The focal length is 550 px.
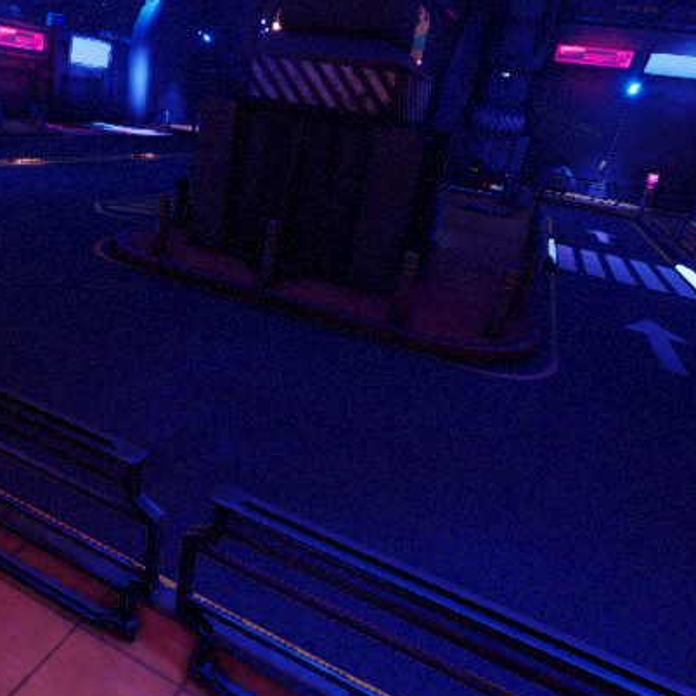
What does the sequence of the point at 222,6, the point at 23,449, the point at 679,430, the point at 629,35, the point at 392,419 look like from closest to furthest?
the point at 23,449
the point at 392,419
the point at 679,430
the point at 629,35
the point at 222,6

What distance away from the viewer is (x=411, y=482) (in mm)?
5316

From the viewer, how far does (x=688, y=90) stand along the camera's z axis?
32.9 meters

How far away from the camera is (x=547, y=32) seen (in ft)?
101

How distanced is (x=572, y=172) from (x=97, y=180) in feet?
97.1

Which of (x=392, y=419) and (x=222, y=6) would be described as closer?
(x=392, y=419)

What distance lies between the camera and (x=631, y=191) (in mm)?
35288

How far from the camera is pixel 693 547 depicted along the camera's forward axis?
17.7ft

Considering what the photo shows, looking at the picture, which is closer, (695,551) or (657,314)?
(695,551)

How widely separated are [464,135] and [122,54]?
22488mm

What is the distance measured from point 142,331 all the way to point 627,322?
9365 mm

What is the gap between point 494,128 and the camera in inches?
1307

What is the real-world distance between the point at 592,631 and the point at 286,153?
8109 millimetres

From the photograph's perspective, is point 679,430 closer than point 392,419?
No

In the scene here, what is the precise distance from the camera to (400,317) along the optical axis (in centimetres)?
853

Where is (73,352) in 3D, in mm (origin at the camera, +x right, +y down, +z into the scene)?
(-3250, 45, 6140)

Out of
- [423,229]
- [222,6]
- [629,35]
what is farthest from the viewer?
[222,6]

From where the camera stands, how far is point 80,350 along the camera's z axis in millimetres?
6210

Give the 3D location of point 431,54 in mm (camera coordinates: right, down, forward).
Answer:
(4948, -18218, 34760)

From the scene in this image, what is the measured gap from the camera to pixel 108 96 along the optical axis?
3408cm

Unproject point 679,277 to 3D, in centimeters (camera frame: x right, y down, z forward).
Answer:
(915, -203, 1708)

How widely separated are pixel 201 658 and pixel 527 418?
5140 millimetres

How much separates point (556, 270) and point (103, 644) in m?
14.2
